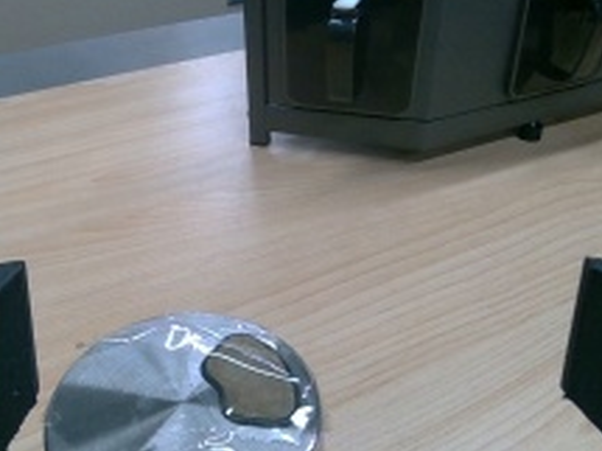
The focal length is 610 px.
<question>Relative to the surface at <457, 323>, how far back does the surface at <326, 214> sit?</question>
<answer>I'd say 7.4 centimetres.</answer>
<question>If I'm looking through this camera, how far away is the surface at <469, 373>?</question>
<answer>Estimated at 25.5 centimetres.</answer>
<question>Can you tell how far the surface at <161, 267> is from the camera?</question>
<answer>It's 30.8 centimetres away.</answer>
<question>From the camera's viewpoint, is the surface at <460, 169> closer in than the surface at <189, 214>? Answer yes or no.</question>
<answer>No</answer>
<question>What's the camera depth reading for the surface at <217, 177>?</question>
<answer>About 38.9 centimetres.</answer>
